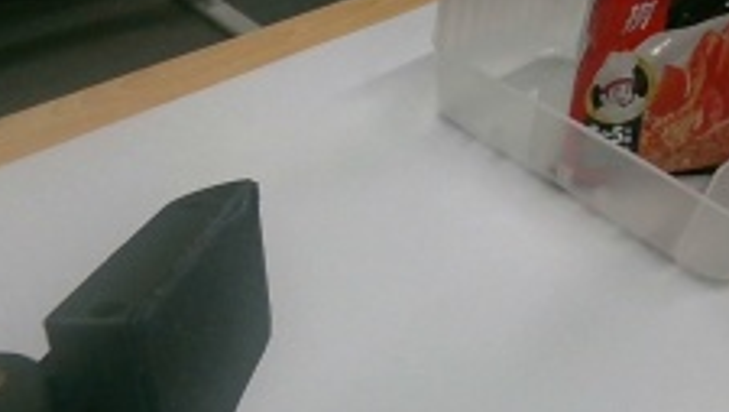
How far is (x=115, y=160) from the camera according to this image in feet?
1.366

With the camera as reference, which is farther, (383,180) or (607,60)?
(383,180)

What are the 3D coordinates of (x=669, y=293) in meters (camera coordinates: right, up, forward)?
(0.154, -0.044, 0.338)

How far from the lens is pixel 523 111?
0.383 metres

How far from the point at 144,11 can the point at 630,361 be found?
1.905 m

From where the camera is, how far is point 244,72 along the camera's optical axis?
506 mm

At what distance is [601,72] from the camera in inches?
13.98

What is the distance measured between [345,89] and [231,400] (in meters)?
0.399

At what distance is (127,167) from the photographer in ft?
1.351

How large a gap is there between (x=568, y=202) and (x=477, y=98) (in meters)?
0.081

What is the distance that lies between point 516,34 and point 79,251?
29.9 cm

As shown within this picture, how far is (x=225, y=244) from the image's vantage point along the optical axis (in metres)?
0.093

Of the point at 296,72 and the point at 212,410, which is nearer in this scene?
the point at 212,410

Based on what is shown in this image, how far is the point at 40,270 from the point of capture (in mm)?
351

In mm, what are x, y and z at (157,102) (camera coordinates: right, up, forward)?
(-130, 66, 479)

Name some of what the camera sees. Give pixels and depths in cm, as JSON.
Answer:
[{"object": "container", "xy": [490, 17], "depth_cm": 45.1}, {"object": "pouch", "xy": [714, 37], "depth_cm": 34.4}]

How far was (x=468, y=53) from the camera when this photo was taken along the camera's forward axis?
17.79 inches

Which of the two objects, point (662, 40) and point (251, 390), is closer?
point (251, 390)
